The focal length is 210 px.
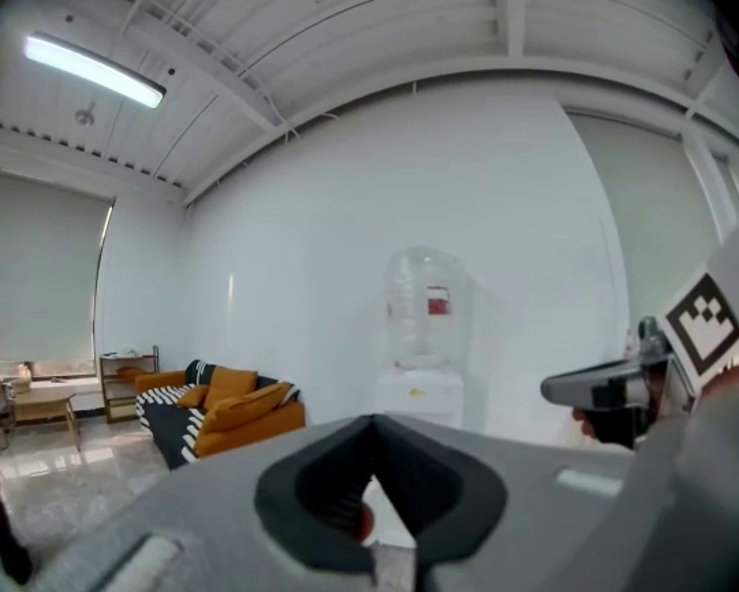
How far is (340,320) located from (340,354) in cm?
20.4

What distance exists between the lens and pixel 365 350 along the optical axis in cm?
112.4

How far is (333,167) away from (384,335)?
125.8 centimetres

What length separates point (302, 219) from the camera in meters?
1.435

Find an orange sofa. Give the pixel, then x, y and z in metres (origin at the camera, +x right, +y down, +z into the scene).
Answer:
(239,412), at (-0.645, 0.568, 0.821)

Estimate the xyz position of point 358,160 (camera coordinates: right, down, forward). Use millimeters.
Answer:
(-71, -957, 1332)

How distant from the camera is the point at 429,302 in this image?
0.750 meters

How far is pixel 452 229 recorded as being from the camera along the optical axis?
104.4 cm

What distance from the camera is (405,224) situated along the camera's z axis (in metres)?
1.142

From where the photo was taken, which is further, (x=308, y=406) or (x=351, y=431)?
(x=308, y=406)

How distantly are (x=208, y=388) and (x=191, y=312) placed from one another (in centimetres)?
113.4

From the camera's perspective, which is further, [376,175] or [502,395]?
[376,175]

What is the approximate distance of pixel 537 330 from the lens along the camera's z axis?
83.0cm

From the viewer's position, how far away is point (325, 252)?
1.314m

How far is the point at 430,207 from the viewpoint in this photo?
43.38 inches

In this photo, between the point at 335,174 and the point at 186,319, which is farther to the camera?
the point at 186,319

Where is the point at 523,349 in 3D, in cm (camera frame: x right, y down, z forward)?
(74.3, 24.2, 84.2)

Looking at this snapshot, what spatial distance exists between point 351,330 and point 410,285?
20.76 inches

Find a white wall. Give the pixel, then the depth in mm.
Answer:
[327, 239], 1325 mm
